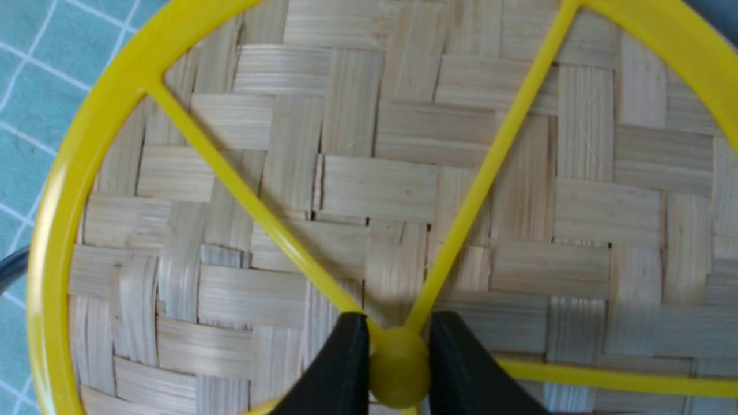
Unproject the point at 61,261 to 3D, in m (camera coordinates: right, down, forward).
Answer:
(-0.091, 0.013, 0.150)

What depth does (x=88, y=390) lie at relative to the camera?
15.2 centimetres

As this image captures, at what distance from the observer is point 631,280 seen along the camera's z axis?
0.134 m

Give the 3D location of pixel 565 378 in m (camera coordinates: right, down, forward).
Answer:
(0.045, 0.040, 0.129)

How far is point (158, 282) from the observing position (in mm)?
142

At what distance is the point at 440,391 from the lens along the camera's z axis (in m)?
0.100

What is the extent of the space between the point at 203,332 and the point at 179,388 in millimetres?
17

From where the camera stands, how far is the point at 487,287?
0.130 meters

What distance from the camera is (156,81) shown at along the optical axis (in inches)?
5.68

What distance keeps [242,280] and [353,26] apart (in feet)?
0.236

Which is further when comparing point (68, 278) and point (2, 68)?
point (2, 68)

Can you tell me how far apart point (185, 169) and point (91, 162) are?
27 millimetres

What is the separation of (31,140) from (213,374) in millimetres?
228

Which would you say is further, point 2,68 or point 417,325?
point 2,68

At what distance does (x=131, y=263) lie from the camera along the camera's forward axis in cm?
14.5

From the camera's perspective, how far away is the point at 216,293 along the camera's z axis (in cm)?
14.1
